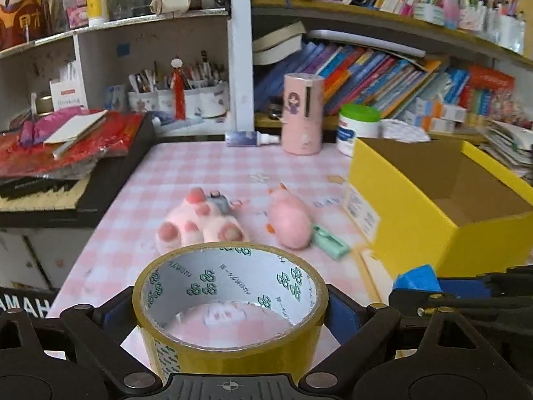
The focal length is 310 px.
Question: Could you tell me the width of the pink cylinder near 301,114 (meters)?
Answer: I'd estimate 0.083 m.

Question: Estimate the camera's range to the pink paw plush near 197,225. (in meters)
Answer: That's 0.335 m.

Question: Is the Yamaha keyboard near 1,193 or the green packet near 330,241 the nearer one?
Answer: the green packet

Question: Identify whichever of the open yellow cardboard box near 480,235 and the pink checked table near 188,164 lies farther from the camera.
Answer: The pink checked table is the farther one.

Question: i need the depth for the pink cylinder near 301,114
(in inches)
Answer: I'd say 23.0 in.

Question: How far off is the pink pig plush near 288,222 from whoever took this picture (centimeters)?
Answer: Close to 37.0 cm.

